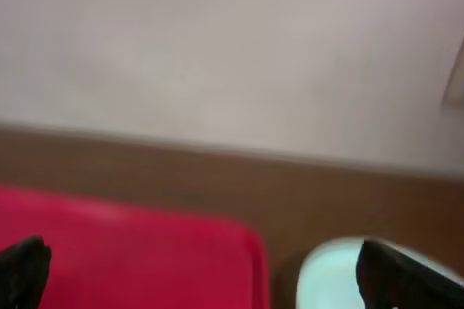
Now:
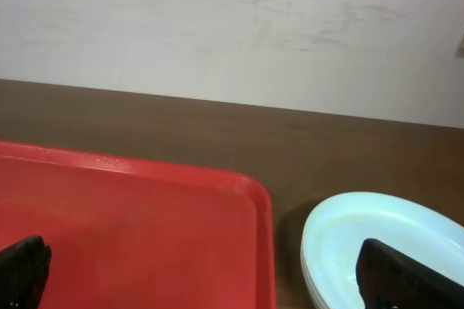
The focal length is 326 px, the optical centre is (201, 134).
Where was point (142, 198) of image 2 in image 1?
[139, 244]
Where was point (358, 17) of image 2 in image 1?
[346, 69]
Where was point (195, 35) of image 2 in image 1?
[193, 84]
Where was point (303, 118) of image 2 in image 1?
[298, 164]
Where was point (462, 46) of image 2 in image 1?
[445, 99]
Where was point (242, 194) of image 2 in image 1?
[238, 240]
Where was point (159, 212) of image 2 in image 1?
[156, 259]
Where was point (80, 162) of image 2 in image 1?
[79, 207]
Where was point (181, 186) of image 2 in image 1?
[178, 232]
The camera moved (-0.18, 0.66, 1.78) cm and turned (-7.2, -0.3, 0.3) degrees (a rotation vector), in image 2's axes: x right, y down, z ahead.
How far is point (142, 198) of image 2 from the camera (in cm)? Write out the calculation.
In image 1: (139, 244)
Lens distortion: small
Corrected for the turn = (139, 244) rotated by (7.2, 0.3, -0.3) degrees = (143, 200)
Disparity in y = 200 - 198 = 2 px, too small to triangulate
Depth by eye ≈ 36.9 cm
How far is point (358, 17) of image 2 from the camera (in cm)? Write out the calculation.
In image 1: (346, 69)
Lens distortion: small
Corrected for the turn = (346, 69) rotated by (7.2, 0.3, -0.3) degrees = (353, 24)
Disparity in y = 24 - 17 = 7 px, too small to triangulate
Depth by eye ≈ 53.4 cm
